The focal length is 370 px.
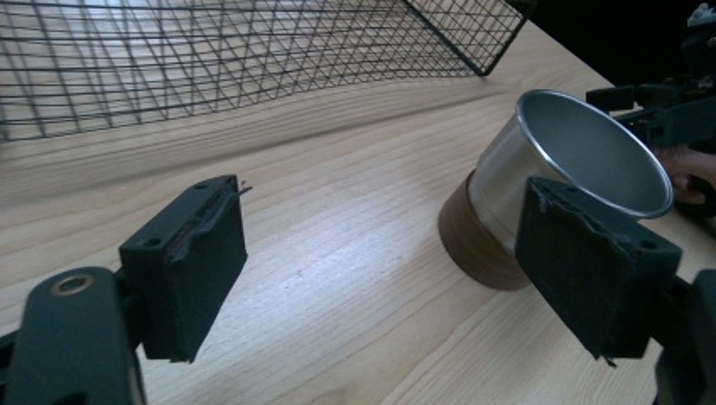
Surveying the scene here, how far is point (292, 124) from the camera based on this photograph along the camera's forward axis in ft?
0.77

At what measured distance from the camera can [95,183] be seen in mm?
169

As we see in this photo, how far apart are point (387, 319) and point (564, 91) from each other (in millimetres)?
358

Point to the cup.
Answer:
(566,169)

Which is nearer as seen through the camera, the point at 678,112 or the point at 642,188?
the point at 642,188

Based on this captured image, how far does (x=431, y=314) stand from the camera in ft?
0.60

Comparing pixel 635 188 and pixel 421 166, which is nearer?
pixel 635 188

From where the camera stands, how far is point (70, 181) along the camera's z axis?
0.17 m

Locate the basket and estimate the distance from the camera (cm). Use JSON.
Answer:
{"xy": [210, 58], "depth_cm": 24.6}

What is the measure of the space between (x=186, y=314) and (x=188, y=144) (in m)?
0.15

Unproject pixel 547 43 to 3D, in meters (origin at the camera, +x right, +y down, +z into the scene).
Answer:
(0.248, -0.209, 0.475)

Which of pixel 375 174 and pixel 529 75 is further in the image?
pixel 529 75

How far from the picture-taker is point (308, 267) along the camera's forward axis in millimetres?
178

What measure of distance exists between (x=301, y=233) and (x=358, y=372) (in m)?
0.07

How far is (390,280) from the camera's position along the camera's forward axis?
0.19 meters

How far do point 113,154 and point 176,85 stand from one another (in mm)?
63

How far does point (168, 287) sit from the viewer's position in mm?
68

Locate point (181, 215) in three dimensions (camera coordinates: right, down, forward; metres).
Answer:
(-0.038, 0.003, 0.078)

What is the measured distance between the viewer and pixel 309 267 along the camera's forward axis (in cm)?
17.8
